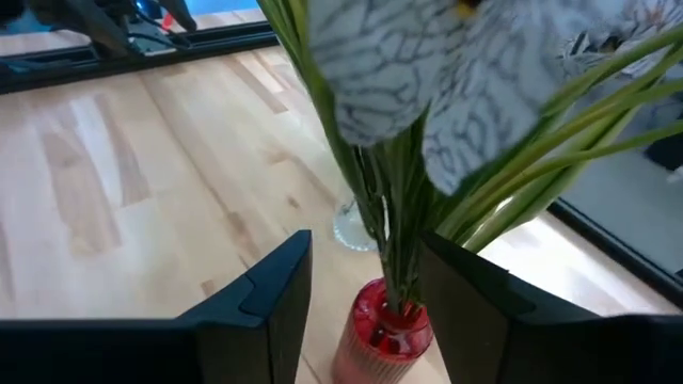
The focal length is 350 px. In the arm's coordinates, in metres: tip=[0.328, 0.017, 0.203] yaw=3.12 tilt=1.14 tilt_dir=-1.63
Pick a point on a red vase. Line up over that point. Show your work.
Red vase: at (386, 326)
Going straight down, the gripper lands at: (373, 248)
Gap right in the image ~ 0.024 m
Gap up in the image ~ 0.015 m, after correcting for the viewing angle (in raw pixels, the point is below the landing spot)
Image right, in the arm's axes = (cos(yaw), sin(yaw)) = (cos(3.12), sin(3.12)) = (-1.000, 0.022)
Image up, in the arm's axes = (-sin(yaw), cos(yaw)) = (-0.022, -1.000)
Move = gap right * image right + gap up * image up = 0.024 * (-1.000, 0.022) + 0.015 * (-0.022, -1.000) = (-0.024, -0.014) m
Target = tip + move = (0.328, 0.017) + (-0.024, -0.014) = (0.304, 0.003) m
Length of the move = sqrt((-0.024)**2 + (-0.014)**2) = 0.028 m
Already lined up (within 0.02 m)? 0.028 >= 0.02, so no
